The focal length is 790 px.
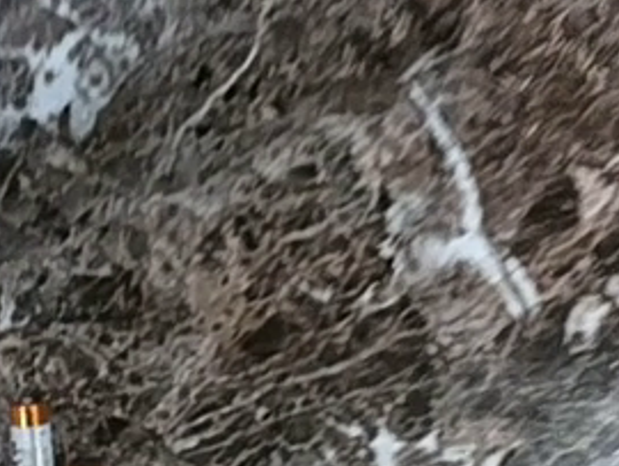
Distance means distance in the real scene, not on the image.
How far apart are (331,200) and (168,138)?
4.6cm

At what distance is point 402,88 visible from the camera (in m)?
0.213

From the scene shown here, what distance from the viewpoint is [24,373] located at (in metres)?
0.194

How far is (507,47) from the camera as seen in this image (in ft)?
0.716

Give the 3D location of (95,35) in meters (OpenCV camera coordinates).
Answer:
(-0.057, -0.053, 0.200)

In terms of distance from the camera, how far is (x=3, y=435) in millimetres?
193

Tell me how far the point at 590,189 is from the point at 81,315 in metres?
0.146

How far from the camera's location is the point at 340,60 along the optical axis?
8.28 inches

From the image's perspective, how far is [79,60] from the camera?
0.654 ft

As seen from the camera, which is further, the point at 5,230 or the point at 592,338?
the point at 592,338

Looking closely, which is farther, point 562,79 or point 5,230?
point 562,79

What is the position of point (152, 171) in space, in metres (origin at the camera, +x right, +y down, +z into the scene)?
(-0.041, -0.016, 0.201)

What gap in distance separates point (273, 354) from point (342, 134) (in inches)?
2.38

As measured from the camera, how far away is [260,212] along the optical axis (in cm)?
20.5

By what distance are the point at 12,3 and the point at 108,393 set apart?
10.9 centimetres

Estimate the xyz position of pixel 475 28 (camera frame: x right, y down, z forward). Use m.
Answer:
(0.048, -0.056, 0.217)

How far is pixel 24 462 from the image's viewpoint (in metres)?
0.185

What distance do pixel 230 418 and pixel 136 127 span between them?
0.263ft

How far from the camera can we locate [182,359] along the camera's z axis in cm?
20.1
